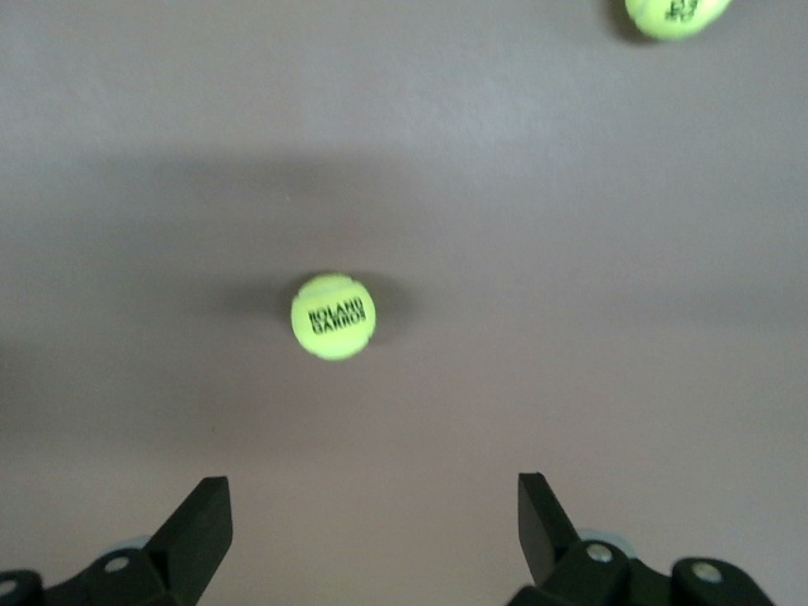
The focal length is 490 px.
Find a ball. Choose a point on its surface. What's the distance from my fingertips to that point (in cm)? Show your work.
Where the fingertips would meet: at (374, 482), depth: about 16.4 cm
Ball: at (332, 308), depth: about 37.0 cm
Ahead = object depth - fingertip depth = 37.0 - 16.4 = 20.6 cm
Right of the fingertips: about -4.5 cm
Down from the fingertips: about -5.7 cm
Total distance = sqrt(ahead^2 + right^2 + down^2) = sqrt(20.6^2 + (-4.5)^2 + (-5.7)^2) = 21.8 cm
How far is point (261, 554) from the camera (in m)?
0.513
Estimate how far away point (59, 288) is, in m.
0.418
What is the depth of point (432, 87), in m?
0.375
